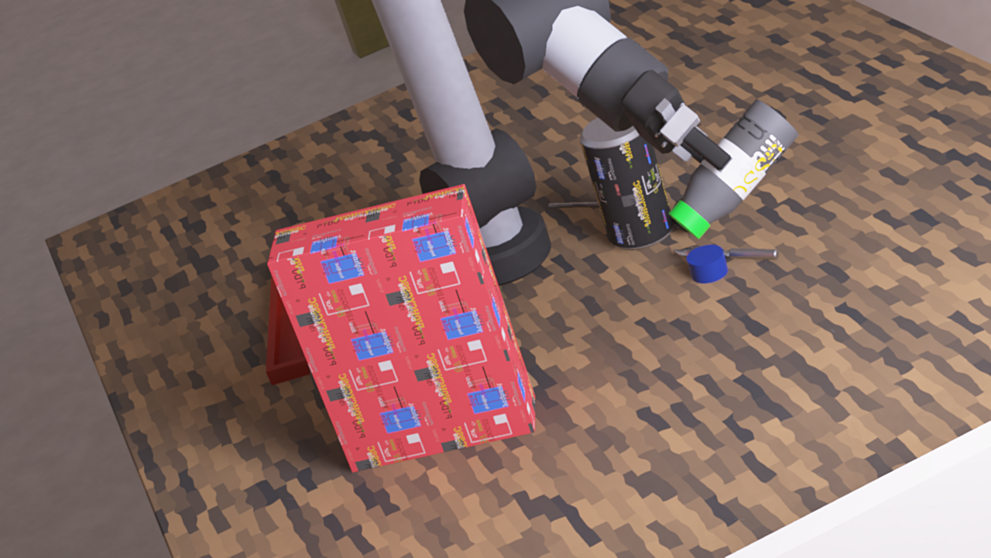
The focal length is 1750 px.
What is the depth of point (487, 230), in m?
1.71
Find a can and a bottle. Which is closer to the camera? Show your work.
Can: pixel (626, 186), depth ≈ 166.5 cm
Bottle: pixel (741, 174), depth ≈ 129.8 cm
Compare the depths: 129.8 < 166.5
Closer to the camera: bottle
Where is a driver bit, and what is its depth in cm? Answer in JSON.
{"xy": [573, 204], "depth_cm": 181.2}
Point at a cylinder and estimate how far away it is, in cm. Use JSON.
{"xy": [707, 263], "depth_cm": 160.9}
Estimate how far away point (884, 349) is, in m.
1.46
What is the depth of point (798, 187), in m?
1.72
